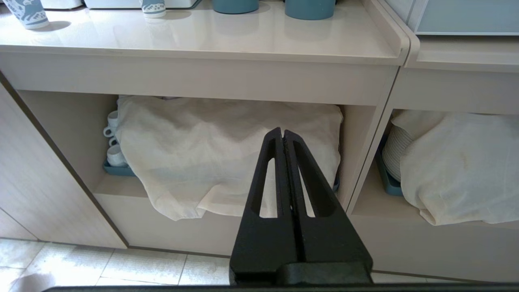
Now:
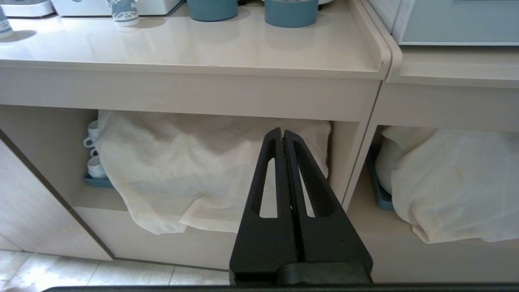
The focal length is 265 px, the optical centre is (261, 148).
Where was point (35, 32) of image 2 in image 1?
[68, 23]
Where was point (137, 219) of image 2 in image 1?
[156, 205]
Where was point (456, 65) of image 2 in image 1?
[467, 52]
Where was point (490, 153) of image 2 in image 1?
[494, 138]
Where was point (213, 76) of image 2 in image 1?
[245, 62]
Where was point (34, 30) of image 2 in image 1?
[68, 21]
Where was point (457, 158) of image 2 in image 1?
[463, 144]
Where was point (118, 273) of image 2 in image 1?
[132, 261]
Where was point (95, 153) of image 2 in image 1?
[114, 142]
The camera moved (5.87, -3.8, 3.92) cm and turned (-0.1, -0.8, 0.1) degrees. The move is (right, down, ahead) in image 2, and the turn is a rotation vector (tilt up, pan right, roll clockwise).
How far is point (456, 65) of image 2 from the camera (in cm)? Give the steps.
In image 1: (467, 52)
Lens distortion: small
Without the rotation = (467, 52) rotated by (0.1, 0.8, -0.1) degrees = (473, 50)
Parallax in x = 473 - 456 = 17 px
Pixels from centre = 473 - 261 = 212 px
Depth = (focal length * move right - pixels from centre * move ahead) / parallax = (265 * 5.87 - 212 * 3.92) / 17 = (1555.55 - 831.04) / 17 = 724.51 / 17 = 42.6 cm
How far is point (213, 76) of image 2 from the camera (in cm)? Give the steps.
In image 1: (245, 62)
Lens distortion: small
Without the rotation = (245, 62) rotated by (0.1, 0.8, -0.1) degrees = (249, 62)
Parallax in x = 249 - 213 = 36 px
Pixels from centre = 249 - 261 = -12 px
Depth = (focal length * move right - pixels from centre * move ahead) / parallax = (265 * 5.87 - (-12) * 3.92) / 36 = (1555.55 - (-47.04)) / 36 = 1602.59 / 36 = 44.5 cm
